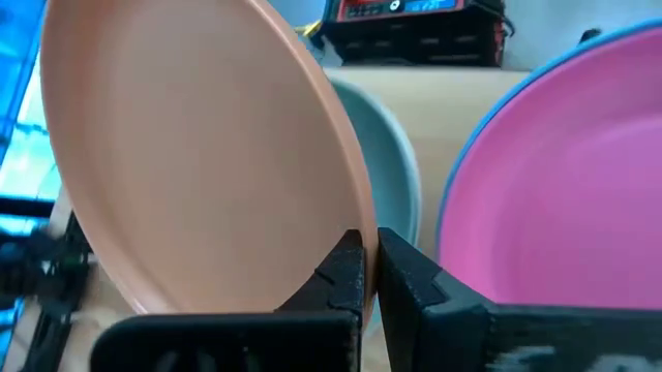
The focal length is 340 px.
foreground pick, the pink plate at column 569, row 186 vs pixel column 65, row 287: The pink plate at column 569, row 186
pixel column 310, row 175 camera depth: 11.2 centimeters
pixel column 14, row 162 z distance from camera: 245.6 centimeters
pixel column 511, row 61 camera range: 113.5 centimeters
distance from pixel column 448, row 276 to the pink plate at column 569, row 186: 12.2 centimeters
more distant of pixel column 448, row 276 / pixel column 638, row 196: Pixel column 638, row 196
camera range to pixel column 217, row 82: 11.9 centimeters
